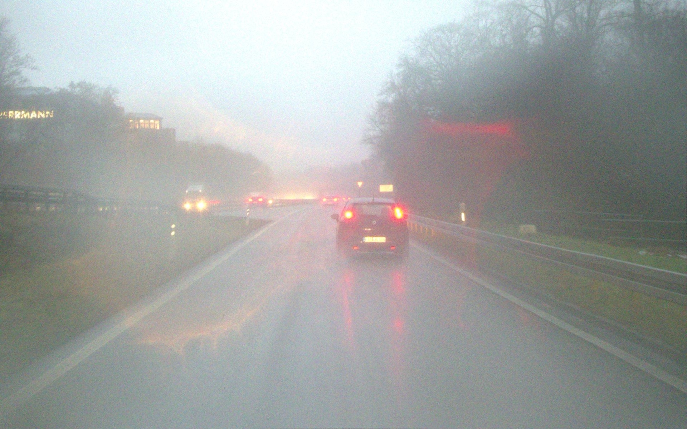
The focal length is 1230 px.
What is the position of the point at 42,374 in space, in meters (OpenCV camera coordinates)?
(-2.50, 1.37, 10.23)

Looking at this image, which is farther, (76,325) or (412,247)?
(412,247)

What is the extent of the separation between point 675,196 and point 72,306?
26491 mm

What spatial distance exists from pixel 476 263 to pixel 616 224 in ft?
38.1

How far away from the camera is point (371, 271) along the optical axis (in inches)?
1079

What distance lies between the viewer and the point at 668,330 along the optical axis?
502 inches

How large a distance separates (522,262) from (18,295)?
10.1 m

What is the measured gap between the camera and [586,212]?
41342 millimetres

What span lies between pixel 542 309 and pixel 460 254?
13.7m

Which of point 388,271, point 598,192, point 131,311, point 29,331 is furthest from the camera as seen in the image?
point 598,192

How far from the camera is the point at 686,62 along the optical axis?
42382 mm

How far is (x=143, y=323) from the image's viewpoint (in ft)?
47.2

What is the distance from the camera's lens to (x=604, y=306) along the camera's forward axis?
1580 cm

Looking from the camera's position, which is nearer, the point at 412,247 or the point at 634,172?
the point at 412,247

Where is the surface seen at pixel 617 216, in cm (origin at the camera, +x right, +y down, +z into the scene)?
(899, 21, 3993)

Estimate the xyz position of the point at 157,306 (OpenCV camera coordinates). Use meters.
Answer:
(-2.47, 1.29, 16.49)

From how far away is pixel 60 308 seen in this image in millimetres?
16307

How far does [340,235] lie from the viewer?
89.8ft

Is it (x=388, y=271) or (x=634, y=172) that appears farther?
(x=634, y=172)

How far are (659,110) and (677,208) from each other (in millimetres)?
3246

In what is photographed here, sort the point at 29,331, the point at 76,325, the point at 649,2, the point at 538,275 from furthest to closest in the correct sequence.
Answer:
the point at 649,2 > the point at 538,275 > the point at 76,325 > the point at 29,331

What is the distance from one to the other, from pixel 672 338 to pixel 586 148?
103ft

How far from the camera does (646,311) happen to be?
548 inches
